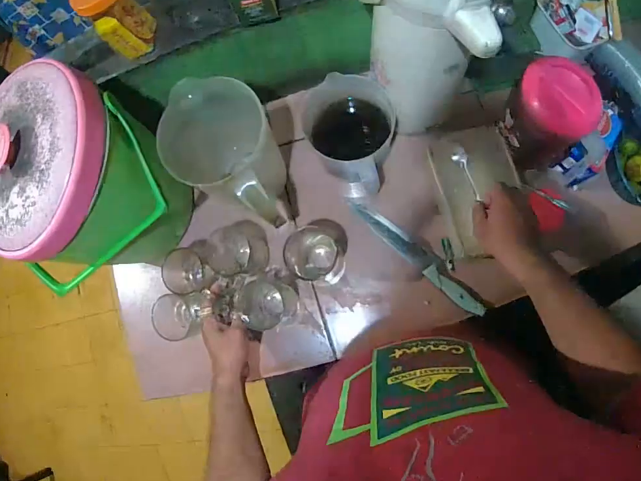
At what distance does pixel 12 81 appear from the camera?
39.4cm

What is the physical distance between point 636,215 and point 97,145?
91.9 cm

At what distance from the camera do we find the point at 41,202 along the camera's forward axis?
1.231 ft

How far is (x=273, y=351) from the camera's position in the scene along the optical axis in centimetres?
68.1

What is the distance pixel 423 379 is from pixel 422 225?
1.338ft

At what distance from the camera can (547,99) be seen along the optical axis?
46.1cm

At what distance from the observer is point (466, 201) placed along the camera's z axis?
580 millimetres

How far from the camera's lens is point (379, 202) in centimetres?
70.8

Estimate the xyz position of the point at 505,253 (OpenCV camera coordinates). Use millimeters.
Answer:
(240, 20, 490)

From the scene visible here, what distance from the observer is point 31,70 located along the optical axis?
39.3cm

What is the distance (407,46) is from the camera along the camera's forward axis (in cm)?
45.6

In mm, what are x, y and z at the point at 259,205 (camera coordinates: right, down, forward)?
(-78, -44, 512)

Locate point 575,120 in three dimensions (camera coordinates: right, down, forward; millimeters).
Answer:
(345, -159, 452)

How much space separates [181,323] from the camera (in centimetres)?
66.7

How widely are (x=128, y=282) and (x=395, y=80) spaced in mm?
606
